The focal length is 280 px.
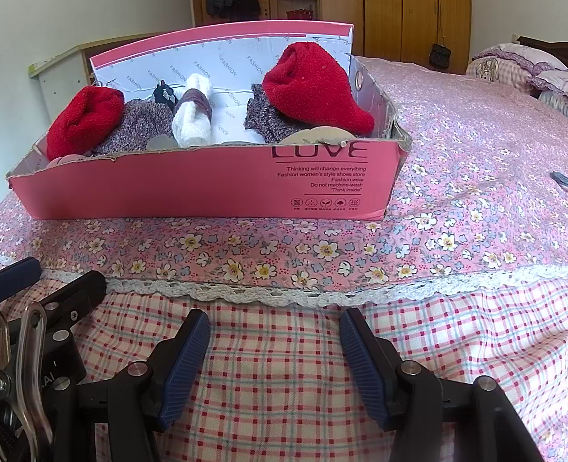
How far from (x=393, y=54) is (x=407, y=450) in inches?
113.09

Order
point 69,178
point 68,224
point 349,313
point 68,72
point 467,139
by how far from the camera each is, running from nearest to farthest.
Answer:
point 349,313 → point 69,178 → point 68,224 → point 467,139 → point 68,72

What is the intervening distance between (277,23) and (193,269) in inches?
8.53

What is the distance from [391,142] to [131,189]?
0.137 metres

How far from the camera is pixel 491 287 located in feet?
0.344

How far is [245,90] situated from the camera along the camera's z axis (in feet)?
0.815

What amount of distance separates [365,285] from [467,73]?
1.808m

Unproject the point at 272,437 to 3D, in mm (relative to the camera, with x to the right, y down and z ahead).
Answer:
(-3, 68, 73)

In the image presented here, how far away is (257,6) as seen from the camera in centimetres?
224.4

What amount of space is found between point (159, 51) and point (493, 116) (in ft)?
1.759

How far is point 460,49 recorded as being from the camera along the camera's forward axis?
6.196 feet

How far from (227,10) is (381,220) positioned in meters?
3.157

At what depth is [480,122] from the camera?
29.0 centimetres

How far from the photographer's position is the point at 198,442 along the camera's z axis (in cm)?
7.1

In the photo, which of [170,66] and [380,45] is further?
[380,45]

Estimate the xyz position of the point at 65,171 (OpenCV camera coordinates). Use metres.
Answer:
(-0.132, -0.038, 0.127)

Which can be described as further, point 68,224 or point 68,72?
point 68,72

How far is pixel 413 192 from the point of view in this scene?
0.521 feet

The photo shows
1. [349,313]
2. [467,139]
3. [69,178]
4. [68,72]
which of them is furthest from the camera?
[68,72]

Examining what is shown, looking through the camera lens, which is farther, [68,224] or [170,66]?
[170,66]

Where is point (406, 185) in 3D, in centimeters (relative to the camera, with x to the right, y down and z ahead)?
(7.8, -2.9, 16.4)

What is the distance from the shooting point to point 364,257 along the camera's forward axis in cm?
12.6

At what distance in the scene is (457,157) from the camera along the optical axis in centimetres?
19.2
